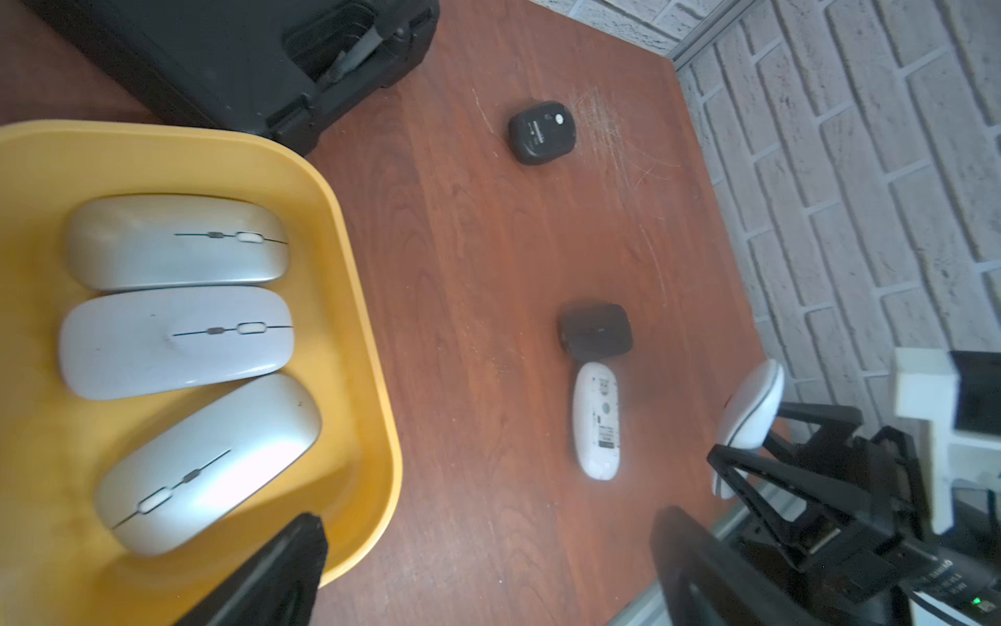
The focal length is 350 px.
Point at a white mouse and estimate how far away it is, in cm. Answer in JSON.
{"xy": [158, 340], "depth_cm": 20.2}
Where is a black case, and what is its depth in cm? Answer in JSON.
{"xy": [224, 63], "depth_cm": 21.6}
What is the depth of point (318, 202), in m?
0.23
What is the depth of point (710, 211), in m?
0.63
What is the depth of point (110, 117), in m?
0.23
